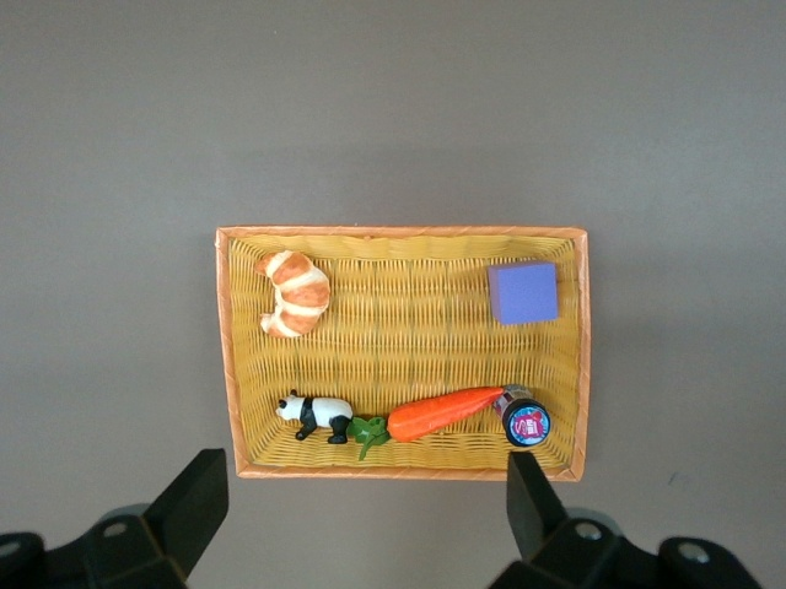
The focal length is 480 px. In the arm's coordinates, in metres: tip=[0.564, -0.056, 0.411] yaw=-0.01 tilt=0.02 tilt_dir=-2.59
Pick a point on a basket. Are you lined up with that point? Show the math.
Basket: pixel (408, 330)
Going straight down, the gripper lands at: (394, 317)
Error right in the image ≈ 0.015 m
Error up in the image ≈ -0.016 m
Image right, in the arm's axes = (cos(yaw), sin(yaw)) = (cos(-0.01), sin(-0.01)) = (1.000, -0.010)
Image up, in the arm's axes = (-sin(yaw), cos(yaw)) = (0.010, 1.000)
Move = error right × image right + error up × image up = 0.015 × (1.000, -0.010) + (-0.016) × (0.010, 1.000) = (0.015, -0.016) m
Goal = tip + move = (0.564, -0.056) + (0.015, -0.016) = (0.579, -0.072) m
Distance to move = √(0.015² + (-0.016)²) = 0.022 m
Lined up (within 0.02 m)? 0.022 ≥ 0.02, so no
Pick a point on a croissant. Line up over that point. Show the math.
Croissant: pixel (301, 285)
Going straight down, the gripper lands at: (394, 317)
Error right in the image ≈ -0.100 m
Error up in the image ≈ 0.045 m
Image right, in the arm's axes = (cos(yaw), sin(yaw)) = (cos(-0.01), sin(-0.01)) = (1.000, -0.010)
Image up, in the arm's axes = (-sin(yaw), cos(yaw)) = (0.010, 1.000)
Move = error right × image right + error up × image up = -0.100 × (1.000, -0.010) + 0.045 × (0.010, 1.000) = (-0.100, 0.046) m
Goal = tip + move = (0.564, -0.056) + (-0.100, 0.046) = (0.464, -0.010) m
Distance to move = √((-0.100)² + 0.046²) = 0.110 m
Lined up already (within 0.02 m)? 0.110 ≥ 0.02, so no
